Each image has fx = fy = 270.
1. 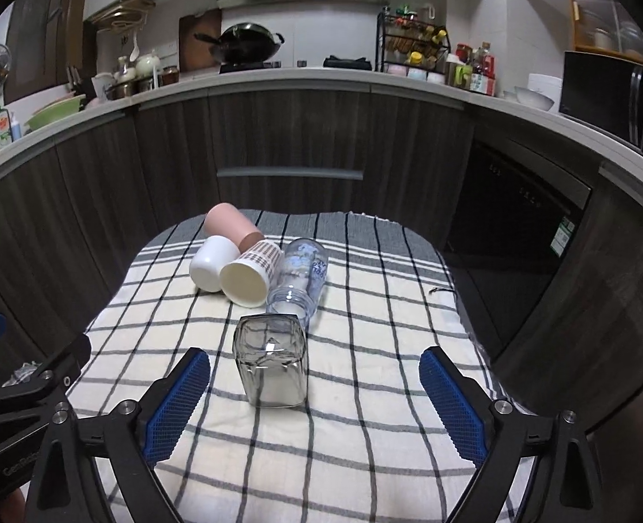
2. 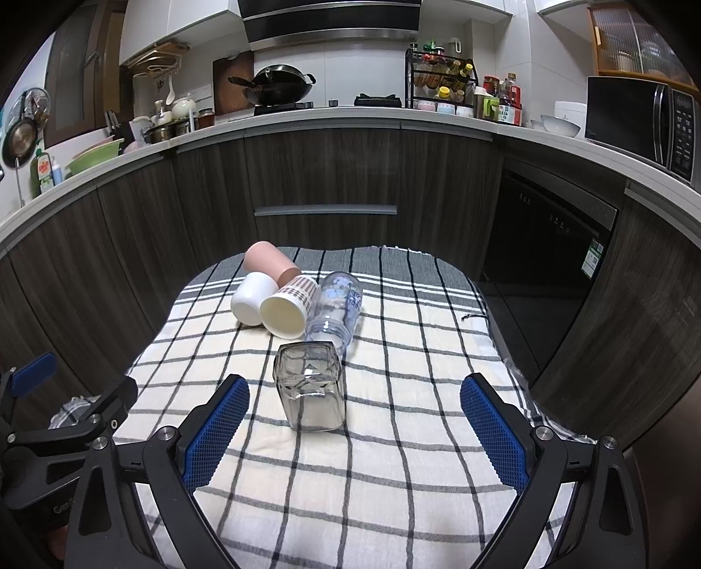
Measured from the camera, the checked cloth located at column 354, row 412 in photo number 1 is 25.0 cm away.
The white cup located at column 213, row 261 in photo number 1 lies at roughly 35.9 cm from the camera.
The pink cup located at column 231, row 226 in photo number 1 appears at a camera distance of 42.9 cm.
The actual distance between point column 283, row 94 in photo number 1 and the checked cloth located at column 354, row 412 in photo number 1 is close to 96.1 cm.
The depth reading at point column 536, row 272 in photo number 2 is 67.8 cm.
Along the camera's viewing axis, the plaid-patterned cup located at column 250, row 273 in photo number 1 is 34.0 cm out.
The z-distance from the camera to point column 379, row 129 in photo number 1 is 89.1 cm.
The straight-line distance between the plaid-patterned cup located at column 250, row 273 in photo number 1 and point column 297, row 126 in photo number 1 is 75.7 cm.
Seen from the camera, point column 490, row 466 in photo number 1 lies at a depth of 4.2 cm.
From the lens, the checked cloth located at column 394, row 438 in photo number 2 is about 26.2 cm away.
